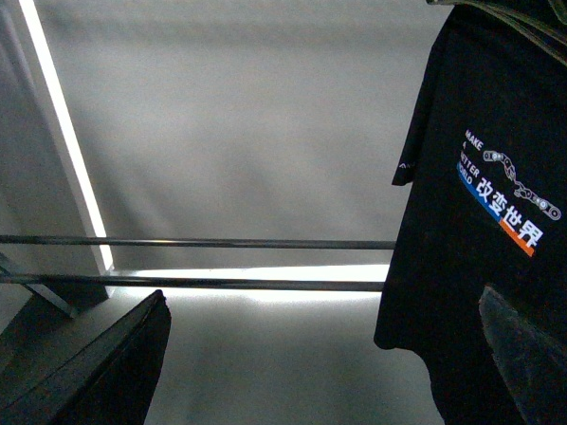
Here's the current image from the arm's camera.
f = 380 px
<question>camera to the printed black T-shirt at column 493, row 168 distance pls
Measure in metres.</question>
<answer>0.554 metres</answer>
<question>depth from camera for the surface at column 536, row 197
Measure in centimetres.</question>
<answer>47.8 centimetres</answer>
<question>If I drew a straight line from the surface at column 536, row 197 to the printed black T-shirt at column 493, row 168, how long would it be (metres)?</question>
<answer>0.090 metres</answer>
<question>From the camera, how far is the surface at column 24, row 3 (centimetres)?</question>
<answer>109.9 centimetres</answer>
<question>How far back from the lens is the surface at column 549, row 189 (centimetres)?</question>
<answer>45.3 centimetres</answer>
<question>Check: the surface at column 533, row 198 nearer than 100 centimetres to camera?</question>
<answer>Yes</answer>
